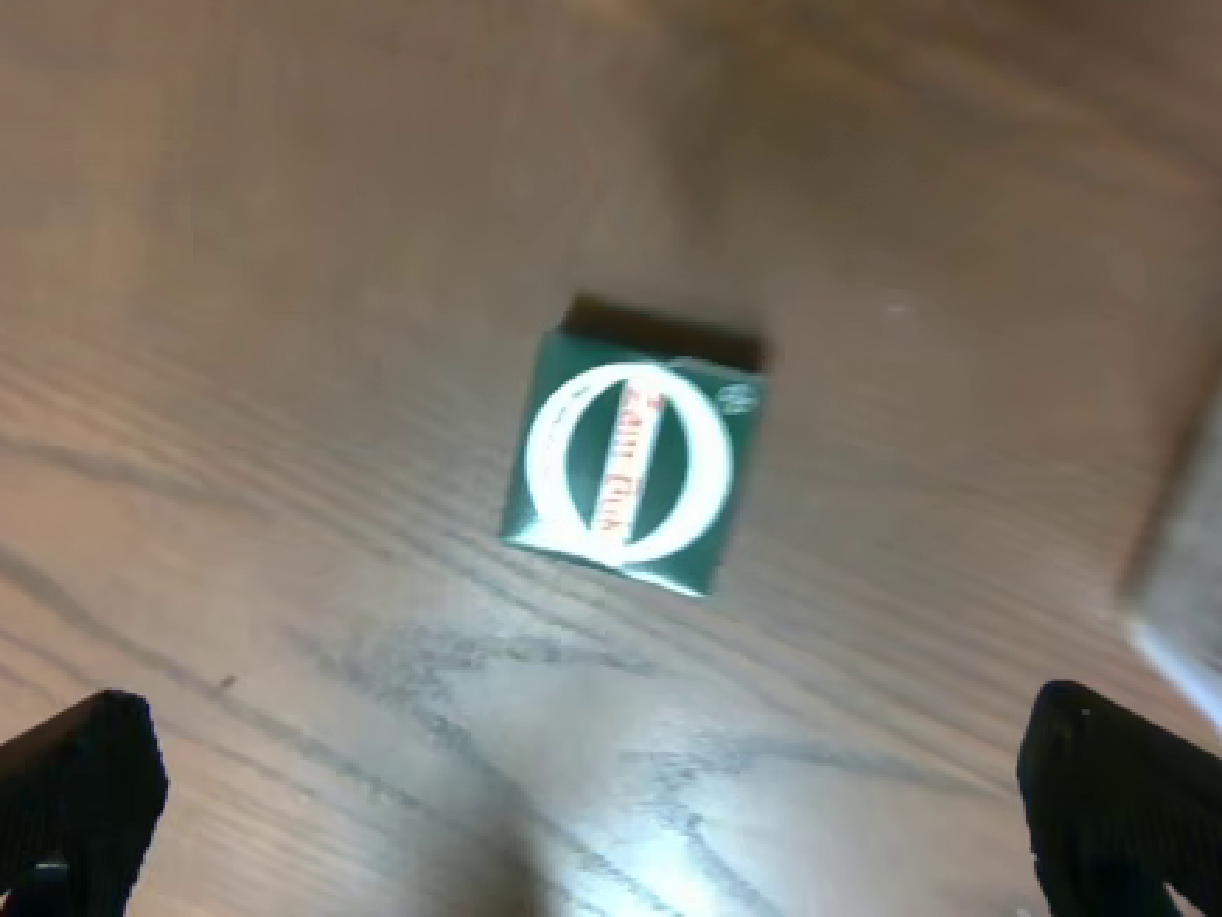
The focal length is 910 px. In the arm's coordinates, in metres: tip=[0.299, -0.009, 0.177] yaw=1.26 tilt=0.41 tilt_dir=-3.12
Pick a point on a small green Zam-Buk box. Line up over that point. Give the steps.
Small green Zam-Buk box: pixel (637, 416)
Spot straight below the gripper: (641, 493)
Error right in the picture ≈ -0.002 m
Error up in the picture ≈ 0.022 m
Picture right, in the arm's axes = (cos(yaw), sin(yaw)) = (cos(1.26), sin(1.26)) = (0.306, 0.952)
Picture up, in the arm's axes = (-sin(yaw), cos(yaw)) = (-0.952, 0.306)
Move = error right × picture right + error up × picture up = -0.002 × (0.306, 0.952) + 0.022 × (-0.952, 0.306) = (-0.022, 0.005) m
New position = tip + move = (0.299, -0.009) + (-0.022, 0.005) = (0.277, -0.004) m
Distance to move = √((-0.022)² + 0.005²) = 0.023 m
Lined up before the move (within 0.02 m)? 0.023 ≥ 0.02, so no
